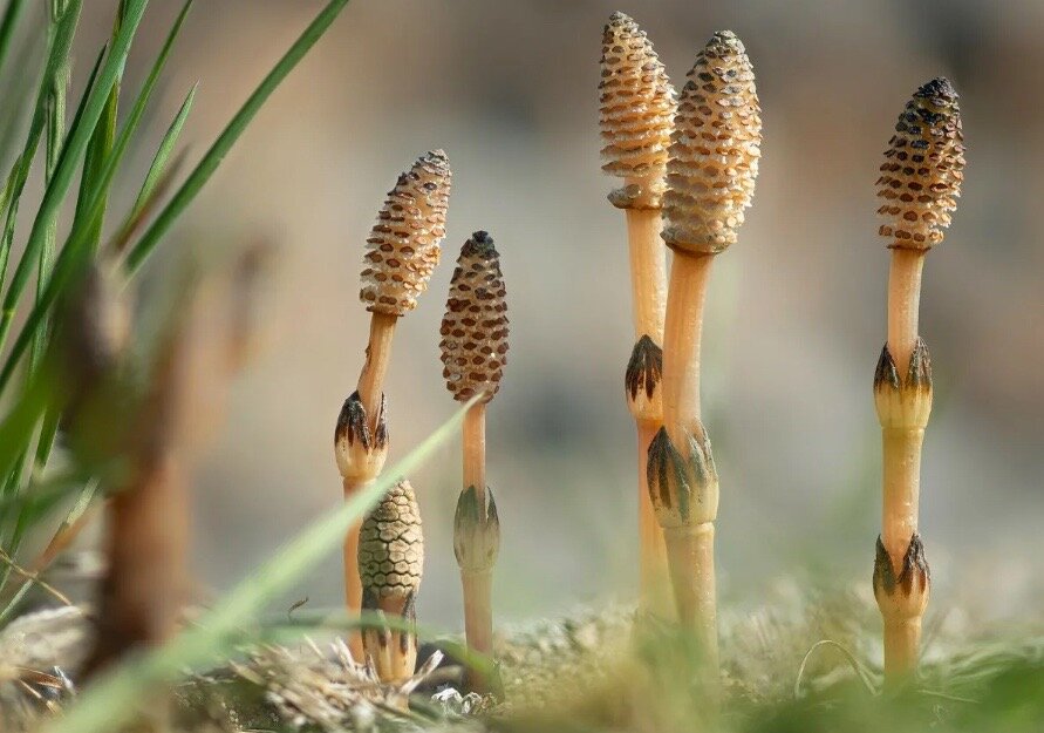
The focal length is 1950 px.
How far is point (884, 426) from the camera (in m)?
0.26
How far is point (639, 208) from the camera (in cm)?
26.6
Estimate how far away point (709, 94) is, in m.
0.24
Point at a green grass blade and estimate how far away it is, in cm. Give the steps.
Pixel: (163, 155)
Edge pixels: (132, 218), (197, 82)
Apparent span = sqrt((197 - 132)**2 + (218 - 82)**2) = 151 px
Real span ~ 2.1 cm
Distance = focal length * real span / apparent span = 1950 * 2.1 / 151 = 27.1 cm
